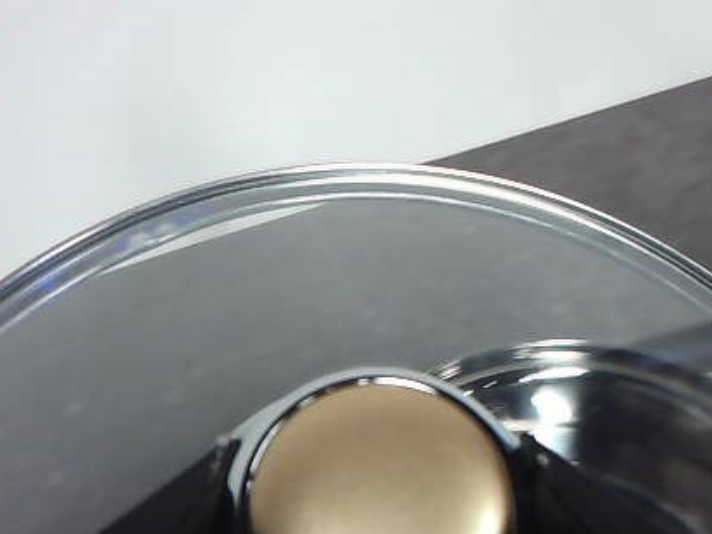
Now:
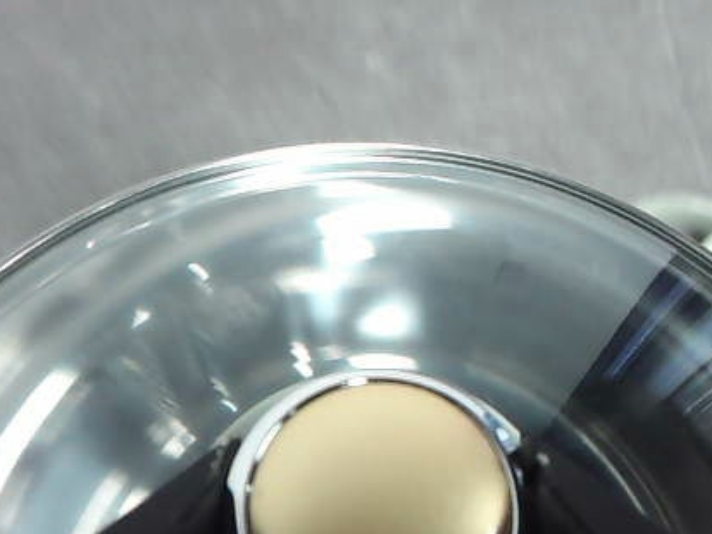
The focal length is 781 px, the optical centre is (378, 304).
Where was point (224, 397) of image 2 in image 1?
hidden
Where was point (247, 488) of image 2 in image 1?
moved
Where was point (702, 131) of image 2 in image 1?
out of view
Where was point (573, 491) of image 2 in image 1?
on the gripper
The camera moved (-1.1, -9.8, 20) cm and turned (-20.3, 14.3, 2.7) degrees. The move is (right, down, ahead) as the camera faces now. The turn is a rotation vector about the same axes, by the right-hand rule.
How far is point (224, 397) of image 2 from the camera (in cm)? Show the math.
Same point in image 1: hidden, so can't triangulate
Depth ≈ 18.7 cm
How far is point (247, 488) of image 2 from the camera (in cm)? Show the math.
Same point in image 1: it moved, so can't triangulate
Depth ≈ 10.9 cm
